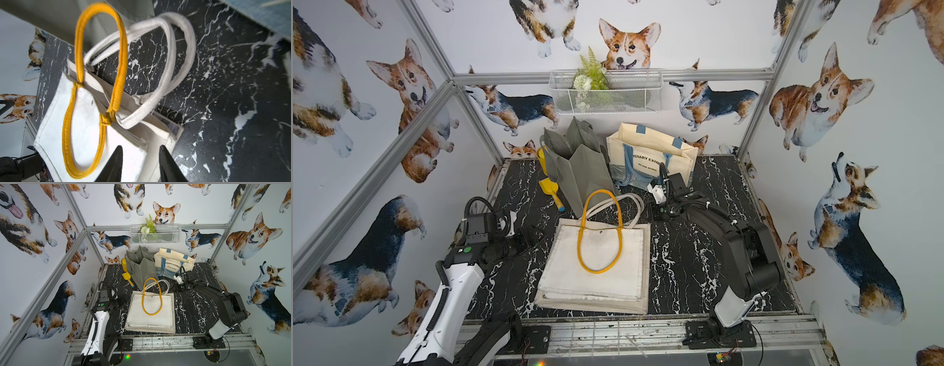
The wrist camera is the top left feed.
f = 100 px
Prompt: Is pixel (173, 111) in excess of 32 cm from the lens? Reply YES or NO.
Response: NO

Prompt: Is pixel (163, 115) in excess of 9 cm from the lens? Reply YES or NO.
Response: YES

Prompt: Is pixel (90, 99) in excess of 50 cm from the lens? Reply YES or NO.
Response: NO

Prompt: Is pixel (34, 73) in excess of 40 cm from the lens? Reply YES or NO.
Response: YES

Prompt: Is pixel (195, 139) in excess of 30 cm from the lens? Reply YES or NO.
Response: NO

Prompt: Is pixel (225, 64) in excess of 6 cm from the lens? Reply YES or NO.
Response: YES

